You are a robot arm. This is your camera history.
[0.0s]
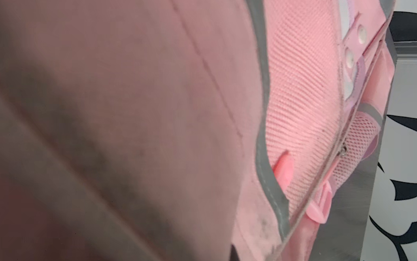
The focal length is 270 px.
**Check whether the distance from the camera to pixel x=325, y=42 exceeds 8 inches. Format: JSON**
{"value": false}

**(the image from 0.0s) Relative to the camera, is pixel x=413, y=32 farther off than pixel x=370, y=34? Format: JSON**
{"value": true}

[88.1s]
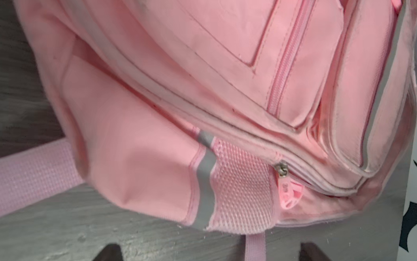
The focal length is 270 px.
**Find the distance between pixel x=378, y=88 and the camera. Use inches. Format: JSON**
{"value_in": 10.3}

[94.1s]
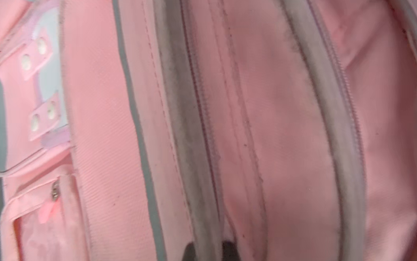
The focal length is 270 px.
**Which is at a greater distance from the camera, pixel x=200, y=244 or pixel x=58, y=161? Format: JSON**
{"value": "pixel x=58, y=161"}

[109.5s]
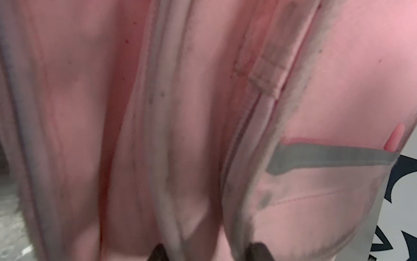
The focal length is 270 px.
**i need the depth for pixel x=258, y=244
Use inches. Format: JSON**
{"value_in": 3.7}

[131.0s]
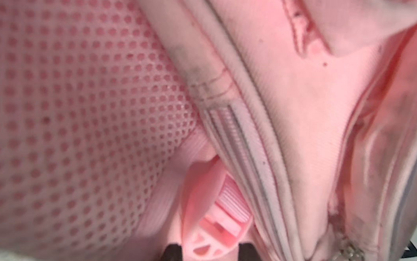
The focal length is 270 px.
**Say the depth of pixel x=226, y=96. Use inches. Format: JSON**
{"value_in": 3.0}

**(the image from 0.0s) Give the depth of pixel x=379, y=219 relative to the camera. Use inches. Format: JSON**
{"value_in": 24.8}

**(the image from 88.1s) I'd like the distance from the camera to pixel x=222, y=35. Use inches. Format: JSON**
{"value_in": 5.3}

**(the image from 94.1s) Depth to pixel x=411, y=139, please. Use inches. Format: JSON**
{"value_in": 4.4}

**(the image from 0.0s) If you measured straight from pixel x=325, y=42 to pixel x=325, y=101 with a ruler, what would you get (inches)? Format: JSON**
{"value_in": 1.3}

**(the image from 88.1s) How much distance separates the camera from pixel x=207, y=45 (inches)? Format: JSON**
{"value_in": 5.1}

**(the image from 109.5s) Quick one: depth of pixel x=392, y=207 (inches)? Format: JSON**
{"value_in": 26.3}

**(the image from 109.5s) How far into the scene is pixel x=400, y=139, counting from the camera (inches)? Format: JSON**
{"value_in": 7.6}

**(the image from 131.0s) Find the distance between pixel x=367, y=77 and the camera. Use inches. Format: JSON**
{"value_in": 3.8}

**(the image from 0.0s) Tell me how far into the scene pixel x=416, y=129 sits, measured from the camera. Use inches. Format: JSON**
{"value_in": 24.0}

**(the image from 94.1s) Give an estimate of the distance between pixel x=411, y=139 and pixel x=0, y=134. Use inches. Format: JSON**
{"value_in": 13.5}

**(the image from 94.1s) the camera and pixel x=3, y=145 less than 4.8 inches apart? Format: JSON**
{"value": false}

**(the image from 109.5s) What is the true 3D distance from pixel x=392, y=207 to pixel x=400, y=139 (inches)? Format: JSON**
{"value_in": 23.4}

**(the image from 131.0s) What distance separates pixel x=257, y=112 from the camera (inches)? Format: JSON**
{"value_in": 3.2}

